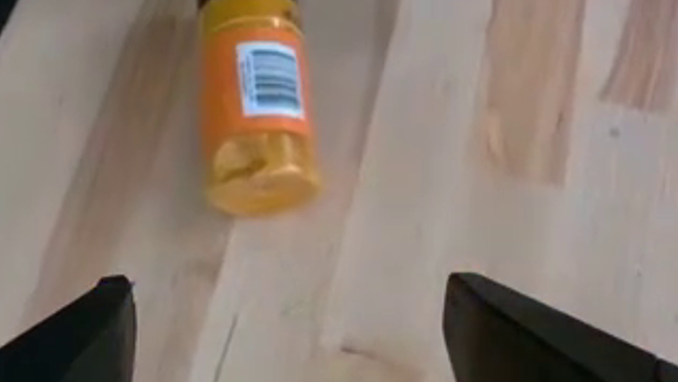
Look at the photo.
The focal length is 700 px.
Prompt: Give the depth of the bottle at (256, 80) relative to the camera.
(1) 16.8 cm
(2) 74.0 cm
(3) 45.1 cm
(4) 27.5 cm
Response: 4

Prompt: Give the depth of the spot at pixel (224, 297) relative to the camera.
(1) 13.4 cm
(2) 28.7 cm
(3) 19.6 cm
Response: 2

Prompt: Give the depth of the spot at pixel (273, 284) relative to the camera.
(1) 93.7 cm
(2) 168.4 cm
(3) 29.1 cm
(4) 52.2 cm
Response: 3

Prompt: Give the depth of the spot at pixel (509, 99) relative to the camera.
(1) 9.0 cm
(2) 17.3 cm
(3) 33.4 cm
(4) 64.4 cm
Response: 3

Prompt: Give the depth of the spot at pixel (389, 155) relative to the camera.
(1) 3.1 cm
(2) 14.7 cm
(3) 6.8 cm
(4) 31.8 cm
Response: 4

Prompt: Give the depth of the spot at pixel (157, 370) relative to the camera.
(1) 27.3 cm
(2) 47.7 cm
Response: 1

Prompt: Tell me the distance from the viewpoint to the spot at pixel (7, 67).
(1) 15.2 cm
(2) 67.6 cm
(3) 32.0 cm
Response: 3

Prompt: What's the z-distance of the spot at pixel (177, 333) from the camera?
(1) 27.9 cm
(2) 58.9 cm
(3) 263.3 cm
(4) 124.6 cm
Response: 1

